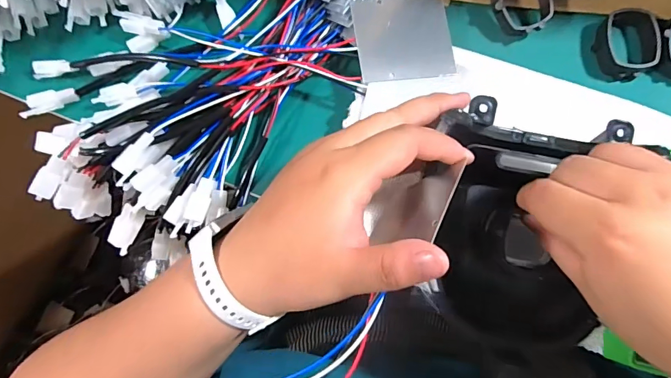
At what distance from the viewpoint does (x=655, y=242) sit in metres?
0.16

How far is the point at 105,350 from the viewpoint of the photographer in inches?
10.64

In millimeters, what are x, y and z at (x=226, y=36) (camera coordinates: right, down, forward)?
(-78, -111, 312)

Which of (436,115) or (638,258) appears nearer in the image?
(638,258)

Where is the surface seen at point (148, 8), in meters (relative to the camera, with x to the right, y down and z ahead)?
(-0.138, -0.134, 0.321)

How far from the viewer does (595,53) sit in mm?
304

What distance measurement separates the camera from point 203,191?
0.29 metres

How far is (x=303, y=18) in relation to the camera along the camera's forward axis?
30.4 cm

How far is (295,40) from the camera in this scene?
304mm

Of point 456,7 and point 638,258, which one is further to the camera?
point 456,7

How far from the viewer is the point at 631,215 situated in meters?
0.17

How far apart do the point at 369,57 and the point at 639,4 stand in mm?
213

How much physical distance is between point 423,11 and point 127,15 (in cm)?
21.3

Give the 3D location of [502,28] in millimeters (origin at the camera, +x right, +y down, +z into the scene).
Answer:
(128, -122, 311)

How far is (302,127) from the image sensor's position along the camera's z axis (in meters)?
0.31

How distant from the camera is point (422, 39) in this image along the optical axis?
296 mm

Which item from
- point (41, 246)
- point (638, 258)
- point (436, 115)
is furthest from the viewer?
point (41, 246)

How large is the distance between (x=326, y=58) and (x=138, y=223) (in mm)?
180

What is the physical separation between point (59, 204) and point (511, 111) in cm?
32.4

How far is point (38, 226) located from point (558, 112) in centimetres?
95.4

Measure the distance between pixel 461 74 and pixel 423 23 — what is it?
4.6 centimetres

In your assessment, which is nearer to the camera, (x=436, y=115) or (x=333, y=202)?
(x=333, y=202)

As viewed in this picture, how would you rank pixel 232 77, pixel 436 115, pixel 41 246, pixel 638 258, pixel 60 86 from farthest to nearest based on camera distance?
pixel 41 246 → pixel 60 86 → pixel 232 77 → pixel 436 115 → pixel 638 258
